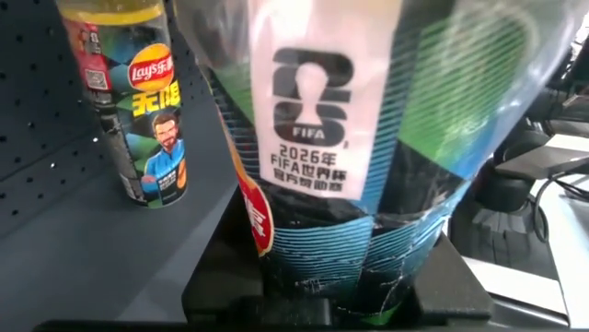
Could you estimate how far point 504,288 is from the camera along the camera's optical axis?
1.236 ft

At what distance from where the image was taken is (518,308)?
0.359 metres

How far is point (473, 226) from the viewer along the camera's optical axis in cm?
44.8

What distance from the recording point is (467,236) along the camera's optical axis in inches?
17.10

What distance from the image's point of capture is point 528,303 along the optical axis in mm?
365

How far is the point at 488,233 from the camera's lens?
0.441m

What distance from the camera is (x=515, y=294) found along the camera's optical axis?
372 millimetres

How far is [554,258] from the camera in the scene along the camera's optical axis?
0.418 meters

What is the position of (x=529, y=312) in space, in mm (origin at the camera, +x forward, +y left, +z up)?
(358, -285, -173)

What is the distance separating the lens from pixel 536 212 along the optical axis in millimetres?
468
